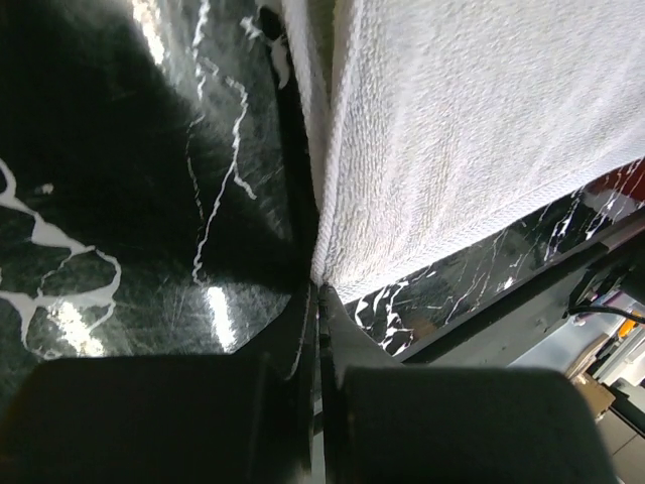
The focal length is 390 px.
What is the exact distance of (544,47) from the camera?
13.7 cm

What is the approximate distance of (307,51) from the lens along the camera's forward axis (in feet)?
0.309

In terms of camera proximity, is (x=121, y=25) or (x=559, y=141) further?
(x=559, y=141)

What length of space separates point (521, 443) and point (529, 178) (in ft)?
0.600

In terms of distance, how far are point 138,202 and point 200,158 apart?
0.060 feet

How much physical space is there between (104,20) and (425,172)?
105 mm

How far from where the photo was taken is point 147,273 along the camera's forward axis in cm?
10.9

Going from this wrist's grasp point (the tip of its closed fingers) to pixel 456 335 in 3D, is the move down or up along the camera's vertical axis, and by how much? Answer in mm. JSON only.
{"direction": "down", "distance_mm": 47}

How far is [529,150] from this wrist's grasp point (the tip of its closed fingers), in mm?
113

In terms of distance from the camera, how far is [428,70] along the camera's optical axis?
0.115 m

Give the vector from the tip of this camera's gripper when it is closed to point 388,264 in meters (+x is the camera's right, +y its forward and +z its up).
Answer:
(0.028, 0.013, 0.011)

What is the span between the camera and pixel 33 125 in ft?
0.247

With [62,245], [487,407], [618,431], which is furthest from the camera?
[618,431]

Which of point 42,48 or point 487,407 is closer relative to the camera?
point 487,407

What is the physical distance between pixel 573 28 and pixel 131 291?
173mm

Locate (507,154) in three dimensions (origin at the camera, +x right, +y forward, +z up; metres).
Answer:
(0.077, 0.163, 0.038)

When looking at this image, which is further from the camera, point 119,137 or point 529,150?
point 529,150

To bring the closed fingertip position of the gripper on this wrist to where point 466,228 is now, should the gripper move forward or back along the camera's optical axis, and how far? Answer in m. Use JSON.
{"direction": "forward", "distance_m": 0.032}

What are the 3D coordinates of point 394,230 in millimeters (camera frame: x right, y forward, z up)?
(27, 150, 6)

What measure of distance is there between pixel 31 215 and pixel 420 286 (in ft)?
0.556

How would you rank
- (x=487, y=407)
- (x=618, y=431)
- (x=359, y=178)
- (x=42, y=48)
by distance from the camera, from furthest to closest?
1. (x=618, y=431)
2. (x=359, y=178)
3. (x=42, y=48)
4. (x=487, y=407)

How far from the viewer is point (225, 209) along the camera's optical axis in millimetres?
111

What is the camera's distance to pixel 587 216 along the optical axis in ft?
0.956

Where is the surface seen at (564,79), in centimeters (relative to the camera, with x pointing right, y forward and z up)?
(9.6, 15.4, 6.6)

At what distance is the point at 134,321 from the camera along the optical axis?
11.6cm

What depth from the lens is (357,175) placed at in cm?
12.3

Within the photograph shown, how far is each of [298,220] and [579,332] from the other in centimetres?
59.5
